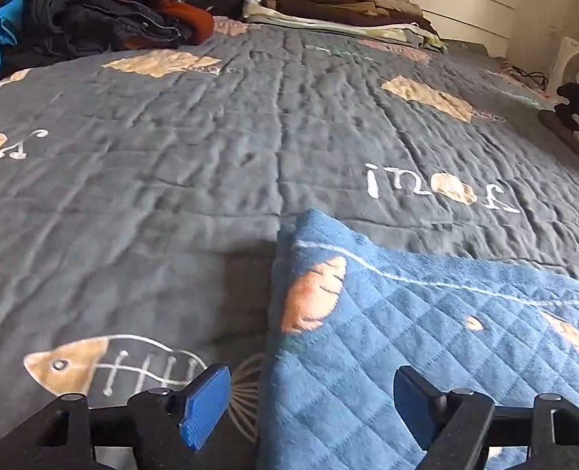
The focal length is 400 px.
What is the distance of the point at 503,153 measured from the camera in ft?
1.91

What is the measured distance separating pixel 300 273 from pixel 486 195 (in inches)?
12.75

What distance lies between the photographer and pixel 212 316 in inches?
9.66

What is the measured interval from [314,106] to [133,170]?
30.3 centimetres

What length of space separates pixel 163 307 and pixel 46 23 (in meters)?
0.83

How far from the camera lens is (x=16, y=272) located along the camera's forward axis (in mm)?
242

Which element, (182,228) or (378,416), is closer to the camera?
(378,416)

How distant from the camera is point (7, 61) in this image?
0.71 m

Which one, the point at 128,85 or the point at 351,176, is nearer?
the point at 351,176

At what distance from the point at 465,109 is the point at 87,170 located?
71.1 centimetres

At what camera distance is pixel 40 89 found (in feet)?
1.82

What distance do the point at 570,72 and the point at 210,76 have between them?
5.588 ft

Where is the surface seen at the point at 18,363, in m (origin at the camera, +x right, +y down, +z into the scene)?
(-0.159, 0.070, 0.187)

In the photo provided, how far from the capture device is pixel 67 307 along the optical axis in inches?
8.94

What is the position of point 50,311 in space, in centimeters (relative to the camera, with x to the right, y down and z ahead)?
(-15.3, 4.5, 22.2)

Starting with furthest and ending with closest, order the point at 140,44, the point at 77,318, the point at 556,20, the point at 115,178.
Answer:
the point at 556,20 > the point at 140,44 > the point at 115,178 > the point at 77,318

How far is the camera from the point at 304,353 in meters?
0.20

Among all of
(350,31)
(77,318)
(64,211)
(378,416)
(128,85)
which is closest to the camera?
(378,416)

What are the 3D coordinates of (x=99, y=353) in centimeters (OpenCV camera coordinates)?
(-11.0, 6.5, 20.6)

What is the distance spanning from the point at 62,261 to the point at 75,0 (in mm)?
795

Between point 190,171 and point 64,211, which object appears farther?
point 190,171

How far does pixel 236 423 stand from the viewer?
0.19 metres

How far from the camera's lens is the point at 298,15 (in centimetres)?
120.3
